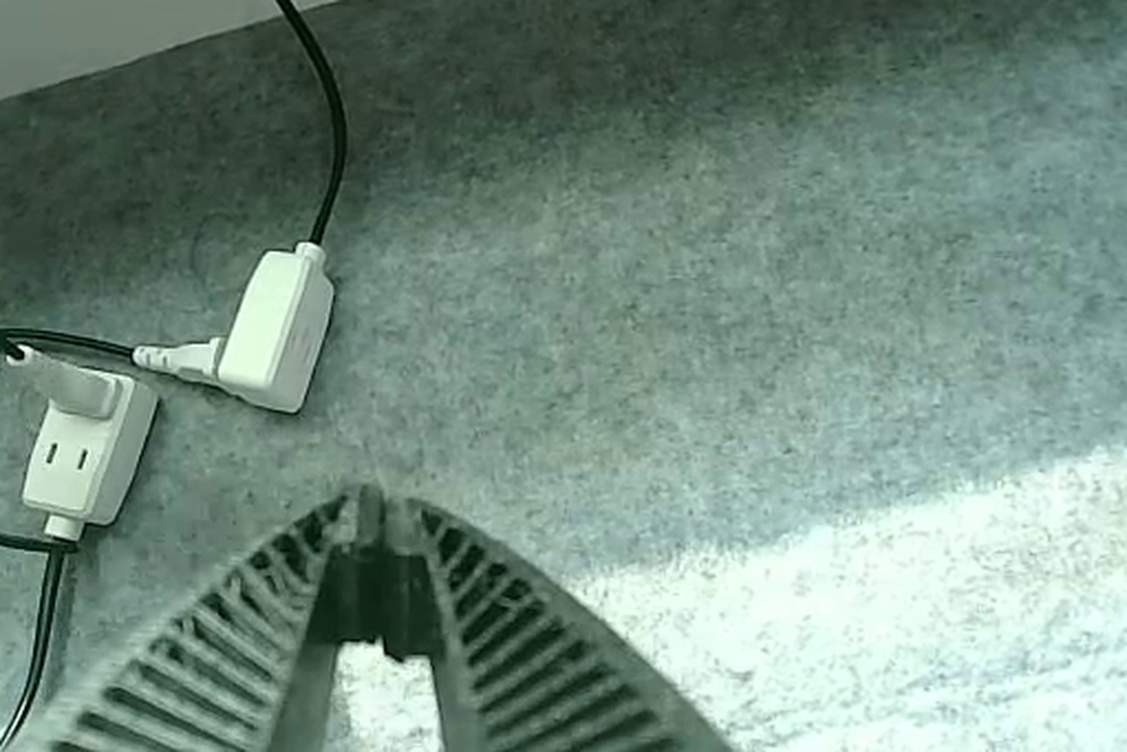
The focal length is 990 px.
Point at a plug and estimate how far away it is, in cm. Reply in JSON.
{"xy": [93, 431], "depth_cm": 33.9}
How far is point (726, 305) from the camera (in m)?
0.333
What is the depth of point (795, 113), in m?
0.356
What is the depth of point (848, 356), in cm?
32.0
